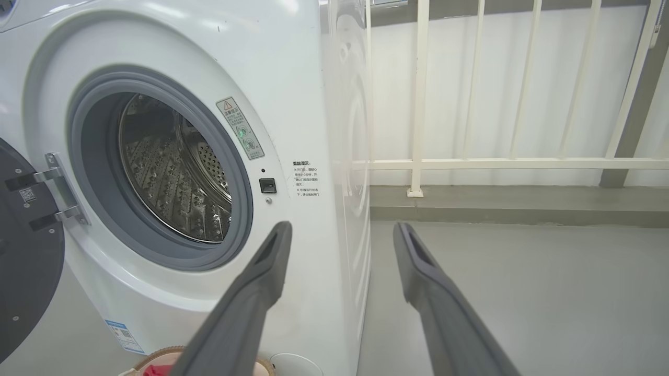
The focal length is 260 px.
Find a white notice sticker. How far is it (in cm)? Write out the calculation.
Pixel: (305, 171)
Edges: (305, 161), (308, 196)
Apparent size = √((308 - 305)² + (196 - 161)²) = 35 px
True size ≈ 4.4 cm
Depth = focal length × true size / apparent size = 260 × 4.4 / 35 = 32.7 cm
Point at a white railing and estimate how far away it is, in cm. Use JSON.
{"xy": [416, 163], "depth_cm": 115.7}
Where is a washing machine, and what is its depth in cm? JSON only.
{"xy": [184, 106], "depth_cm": 31.9}
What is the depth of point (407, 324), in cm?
67.1
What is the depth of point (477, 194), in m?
1.17
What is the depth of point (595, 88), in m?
0.96
